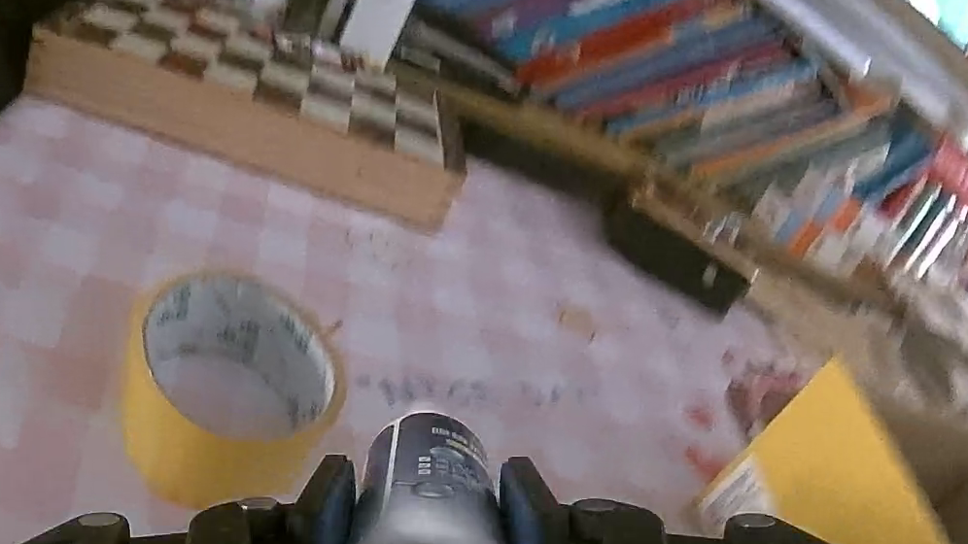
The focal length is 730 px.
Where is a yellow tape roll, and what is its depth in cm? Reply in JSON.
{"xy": [231, 323], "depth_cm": 29.7}
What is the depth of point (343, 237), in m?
0.423
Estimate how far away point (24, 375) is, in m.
0.253
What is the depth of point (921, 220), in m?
0.749
